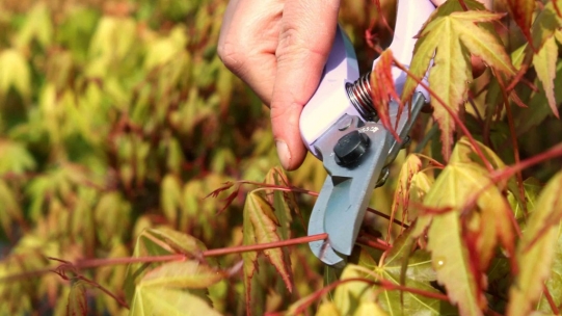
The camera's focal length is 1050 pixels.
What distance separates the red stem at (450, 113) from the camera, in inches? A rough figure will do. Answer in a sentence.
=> From where the picture was taken, the red stem at (450, 113) is about 16 inches away.
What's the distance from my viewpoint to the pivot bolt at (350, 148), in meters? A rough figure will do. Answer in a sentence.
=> Looking through the camera, the pivot bolt at (350, 148) is about 0.44 meters away.
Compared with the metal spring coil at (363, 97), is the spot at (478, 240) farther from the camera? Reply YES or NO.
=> NO
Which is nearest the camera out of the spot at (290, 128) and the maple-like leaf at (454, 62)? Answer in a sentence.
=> Depth-wise, of the spot at (290, 128) and the maple-like leaf at (454, 62), the nearer is the maple-like leaf at (454, 62).
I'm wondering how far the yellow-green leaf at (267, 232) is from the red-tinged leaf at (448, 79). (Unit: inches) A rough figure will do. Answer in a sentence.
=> As the crow flies, the red-tinged leaf at (448, 79) to the yellow-green leaf at (267, 232) is 4 inches.
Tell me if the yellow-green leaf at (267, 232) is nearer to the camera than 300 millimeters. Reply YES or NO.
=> NO
